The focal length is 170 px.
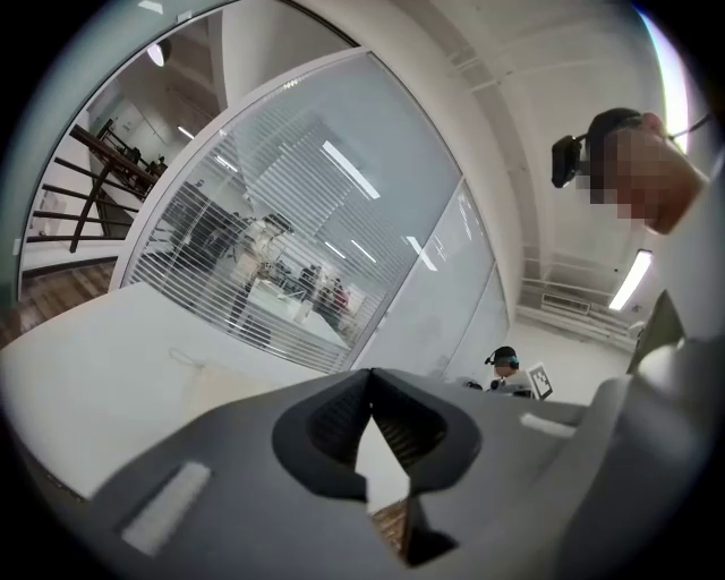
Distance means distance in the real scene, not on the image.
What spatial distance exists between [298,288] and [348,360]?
1.560ft

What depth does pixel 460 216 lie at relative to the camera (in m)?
1.08

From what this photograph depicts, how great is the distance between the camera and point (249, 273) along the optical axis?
0.57m

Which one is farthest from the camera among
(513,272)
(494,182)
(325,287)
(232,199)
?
(513,272)

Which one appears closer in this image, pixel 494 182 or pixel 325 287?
pixel 325 287

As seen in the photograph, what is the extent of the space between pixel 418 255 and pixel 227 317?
97.7 cm

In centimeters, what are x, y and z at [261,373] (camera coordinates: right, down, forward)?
(-42.6, 35.3, 60.7)

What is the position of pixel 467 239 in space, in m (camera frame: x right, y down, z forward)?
(0.797, -0.379, 1.170)

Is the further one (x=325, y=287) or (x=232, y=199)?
(x=325, y=287)

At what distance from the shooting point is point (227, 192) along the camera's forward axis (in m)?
0.47

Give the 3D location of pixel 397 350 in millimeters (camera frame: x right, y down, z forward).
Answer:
(206, 381, 1005)

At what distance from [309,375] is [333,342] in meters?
0.19

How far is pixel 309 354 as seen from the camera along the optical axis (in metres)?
0.75

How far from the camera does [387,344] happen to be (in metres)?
0.95

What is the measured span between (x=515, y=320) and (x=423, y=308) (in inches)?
101.94

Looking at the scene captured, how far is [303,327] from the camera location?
71.8 cm

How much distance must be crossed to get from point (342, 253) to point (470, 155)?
1.32 metres

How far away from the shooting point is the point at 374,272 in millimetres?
842

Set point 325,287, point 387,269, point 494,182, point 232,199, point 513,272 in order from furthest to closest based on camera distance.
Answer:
point 513,272 → point 494,182 → point 387,269 → point 325,287 → point 232,199

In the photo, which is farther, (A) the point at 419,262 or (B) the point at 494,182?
(B) the point at 494,182

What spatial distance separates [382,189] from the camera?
0.76 meters

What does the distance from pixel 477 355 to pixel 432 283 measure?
4.696 ft

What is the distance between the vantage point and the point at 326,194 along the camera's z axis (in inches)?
25.70
